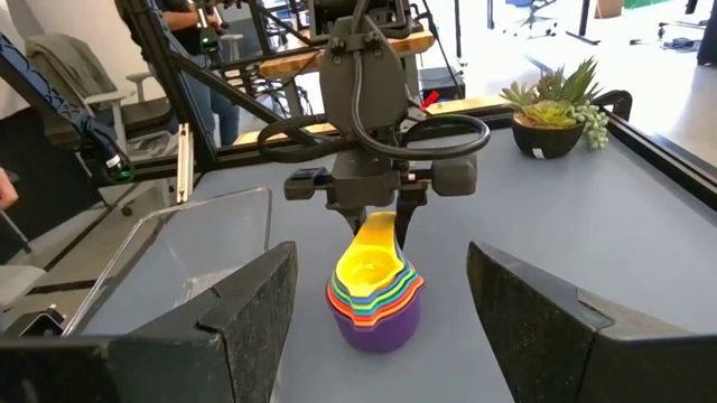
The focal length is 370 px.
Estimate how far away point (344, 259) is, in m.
0.331
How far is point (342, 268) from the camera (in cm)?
32.3
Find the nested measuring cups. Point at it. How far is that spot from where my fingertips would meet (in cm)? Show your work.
Where the fingertips would meet: pixel (391, 262), depth ≈ 10.9 cm
Nested measuring cups: pixel (375, 293), depth ≈ 29.6 cm
Forward = object depth - fingertip depth = 29.6 - 10.9 = 18.7 cm
Right of the fingertips ≈ 0.6 cm
Down from the fingertips ≈ 5.8 cm
Distance = √(forward² + right² + down²) = √(18.7² + 0.6² + 5.8²) = 19.6 cm
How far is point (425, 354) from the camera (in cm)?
31.7
